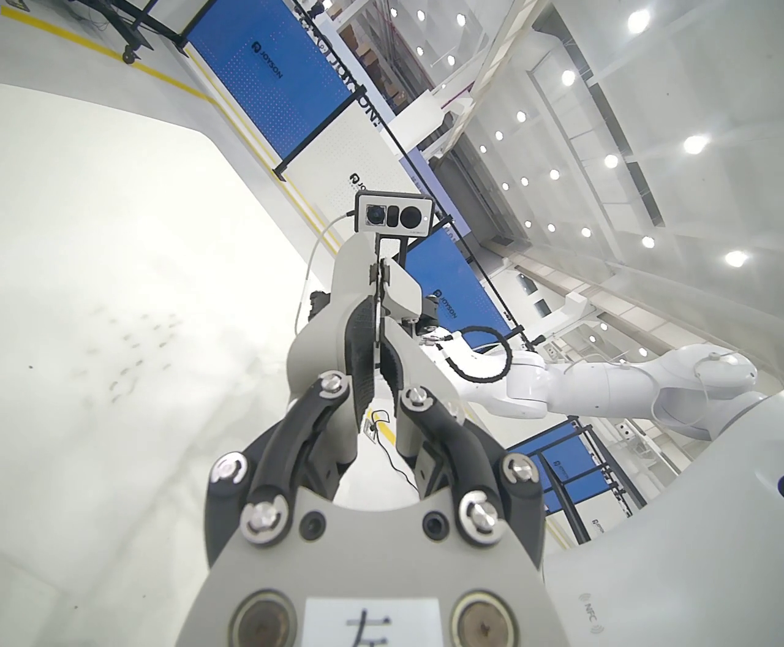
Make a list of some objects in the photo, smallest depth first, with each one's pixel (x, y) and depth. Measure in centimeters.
blue partition panel: [258, 49], 245.0 cm
blue partition panel: [566, 454], 269.5 cm
white partition panel: [350, 155], 273.2 cm
blue partition panel: [440, 268], 302.8 cm

